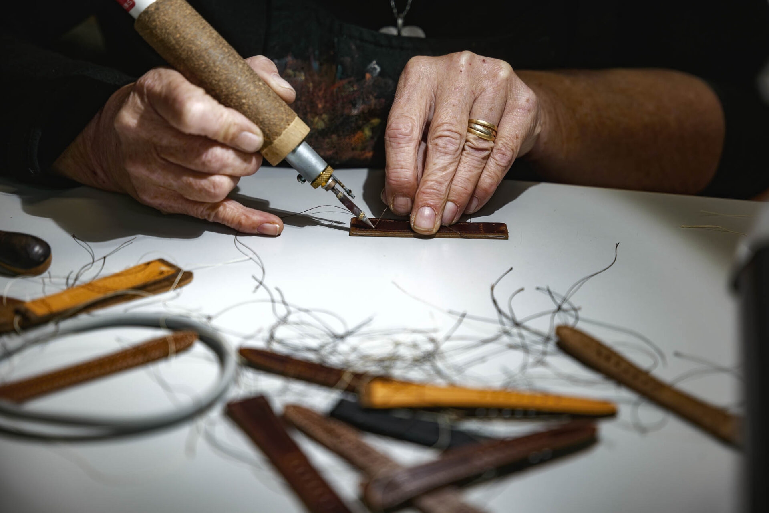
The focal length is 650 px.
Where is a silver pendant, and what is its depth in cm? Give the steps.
Position in the image: (403, 30)
Endpoints: (380, 28), (423, 32)
Size in the image = √((423 - 380)² + (32 - 28)²) = 43 px
Physical size ≈ 2.7 cm
Distance = focal length × physical size / size in the image = 650 × 2.7 / 43 = 40.8 cm
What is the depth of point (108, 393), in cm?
21.5
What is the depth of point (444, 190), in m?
0.316
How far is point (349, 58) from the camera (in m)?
0.376
